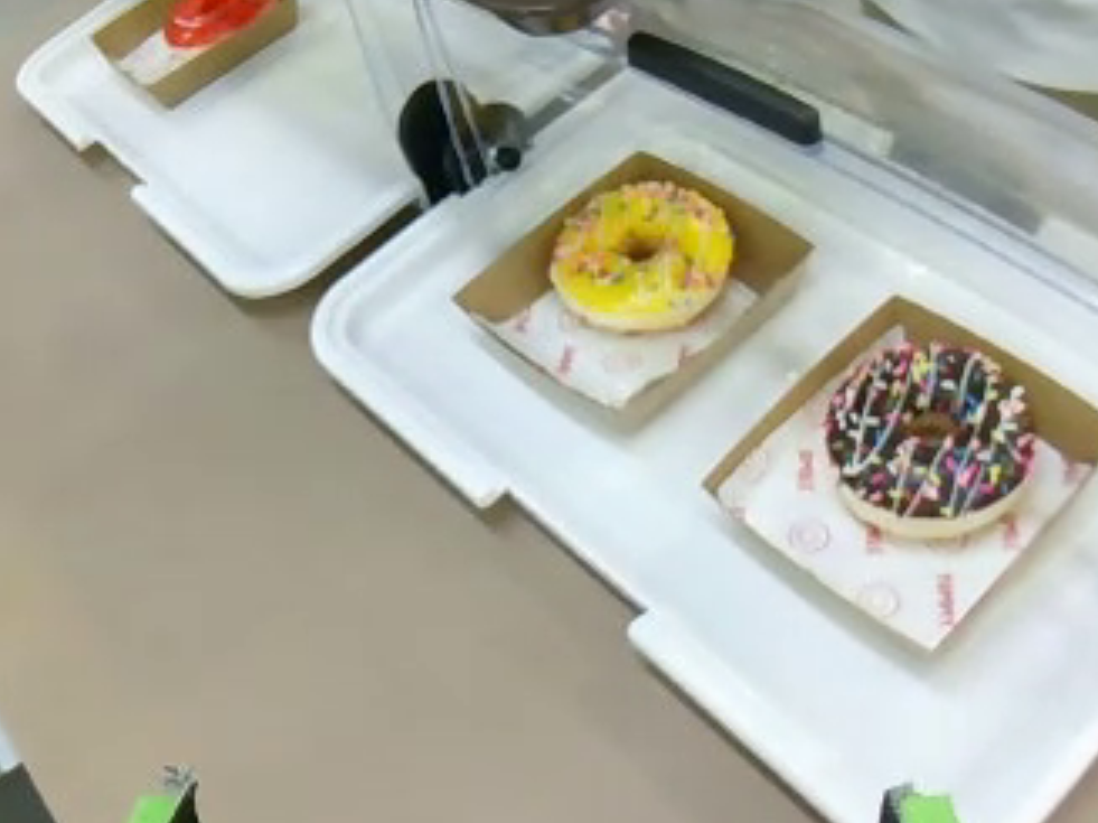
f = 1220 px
1. Seen from the camera, does reaching the sprinkled chocolate donut at (928, 424) from its right put the hand between the yellow donut at (646, 253) and the sprinkled chocolate donut at (928, 424)?
Options: no | yes
no
2. Suppose the sprinkled chocolate donut at (928, 424) is moved to where the yellow donut at (646, 253) now sits. Which way does it go in the image, right or left?
Options: right | left
left
